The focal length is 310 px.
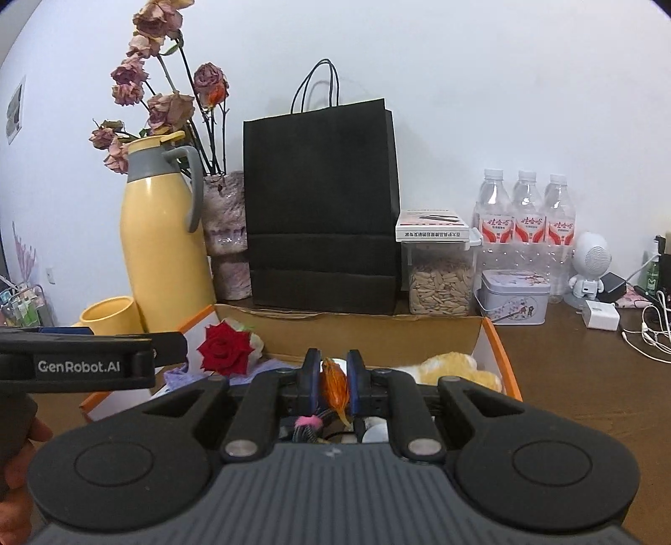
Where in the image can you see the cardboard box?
(497,356)

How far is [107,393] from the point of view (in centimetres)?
20.9

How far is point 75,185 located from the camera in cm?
80.3

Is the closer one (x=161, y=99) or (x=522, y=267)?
(x=161, y=99)

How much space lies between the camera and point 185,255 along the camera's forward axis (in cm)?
42.5

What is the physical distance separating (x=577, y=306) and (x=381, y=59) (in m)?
0.559

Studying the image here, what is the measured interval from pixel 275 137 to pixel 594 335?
1.929 feet

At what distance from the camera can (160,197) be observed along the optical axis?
1.282 feet

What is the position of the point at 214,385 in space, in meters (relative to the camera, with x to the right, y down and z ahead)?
(-0.035, 0.030, 0.082)

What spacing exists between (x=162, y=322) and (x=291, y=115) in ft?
1.251

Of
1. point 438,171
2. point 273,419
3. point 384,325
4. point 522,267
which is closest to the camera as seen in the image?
point 273,419

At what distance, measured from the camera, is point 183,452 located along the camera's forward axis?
0.050 m

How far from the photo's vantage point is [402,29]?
423 mm

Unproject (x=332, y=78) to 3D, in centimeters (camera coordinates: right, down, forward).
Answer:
(-0.4, -37.5, 49.4)

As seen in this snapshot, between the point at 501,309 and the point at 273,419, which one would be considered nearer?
the point at 273,419

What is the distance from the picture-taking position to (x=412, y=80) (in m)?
0.458

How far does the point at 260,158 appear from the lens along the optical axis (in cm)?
48.1

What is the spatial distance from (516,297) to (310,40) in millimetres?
584
